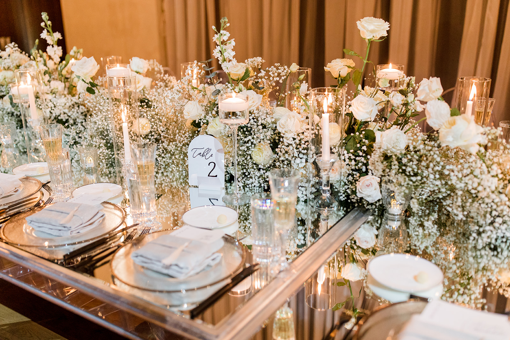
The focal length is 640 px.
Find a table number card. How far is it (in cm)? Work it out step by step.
Pixel: (206, 163)
Edge pixels: (202, 134), (209, 189)
Apparent span = sqrt((209 - 202)**2 + (189 - 134)**2) = 55 px
Actual span ~ 14.3 cm
Depth = focal length * actual span / apparent span = 640 * 14.3 / 55 = 166.4 cm
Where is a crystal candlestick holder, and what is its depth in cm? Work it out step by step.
Pixel: (325, 194)
Edge pixels: (325, 214), (330, 154)
Apparent span = sqrt((330 - 325)**2 + (214 - 154)**2) = 60 px
Actual span ~ 14.4 cm
Depth = focal length * actual span / apparent span = 640 * 14.4 / 60 = 153.6 cm
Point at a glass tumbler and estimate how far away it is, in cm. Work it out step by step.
Pixel: (143, 185)
Edge pixels: (141, 142), (145, 227)
Apparent span = sqrt((145 - 141)**2 + (227 - 142)**2) = 85 px
Actual span ~ 18.8 cm
Depth = focal length * actual span / apparent span = 640 * 18.8 / 85 = 141.6 cm
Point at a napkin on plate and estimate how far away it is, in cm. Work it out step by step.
Pixel: (184, 260)
Edge pixels: (131, 257), (221, 255)
Apparent span = sqrt((221 - 131)**2 + (257 - 255)**2) = 90 px
Actual span ~ 16.4 cm
Depth = focal length * actual span / apparent span = 640 * 16.4 / 90 = 116.6 cm
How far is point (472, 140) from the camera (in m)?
1.308
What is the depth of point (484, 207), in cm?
134.0
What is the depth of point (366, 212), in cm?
148.7
